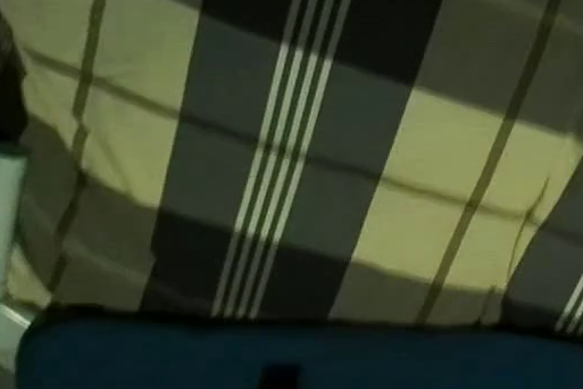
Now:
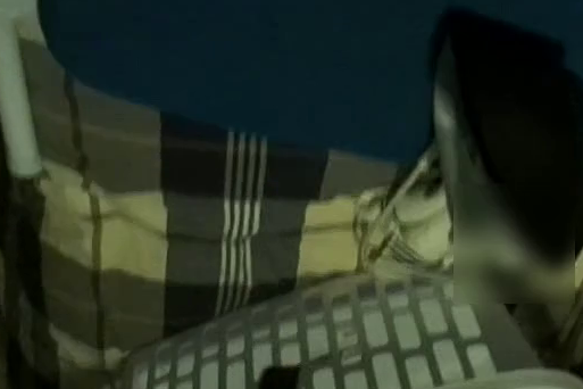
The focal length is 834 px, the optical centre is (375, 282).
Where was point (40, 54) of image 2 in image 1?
[7, 382]
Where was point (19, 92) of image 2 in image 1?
out of view
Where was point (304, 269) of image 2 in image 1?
out of view
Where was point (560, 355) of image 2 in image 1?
out of view
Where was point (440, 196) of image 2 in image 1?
out of view
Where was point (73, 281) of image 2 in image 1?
out of view
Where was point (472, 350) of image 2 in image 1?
out of view
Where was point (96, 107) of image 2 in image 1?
out of view
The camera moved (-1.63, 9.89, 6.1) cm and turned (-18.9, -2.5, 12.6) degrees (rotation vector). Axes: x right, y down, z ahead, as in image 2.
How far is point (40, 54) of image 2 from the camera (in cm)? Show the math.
Same point in image 1: (7, 382)
Lens distortion: small
Without the rotation = (7, 382) rotated by (18.9, 2.5, -12.6) degrees = (50, 180)
Shift in y = 180 − 54 = 126 px
Pixels from centre = 180 − 282 = -102 px
Depth = (focal length × move down − pixels from centre × move ahead) / shift = (834 × 9.89 − (-102) × 6.1) / 126 = (8248.26 − (-622.2)) / 126 = 8870.46 / 126 = 70.4 cm
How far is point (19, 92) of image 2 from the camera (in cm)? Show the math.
Same point in image 1: out of view, so can't triangulate
Depth by eye ≈ 73.5 cm
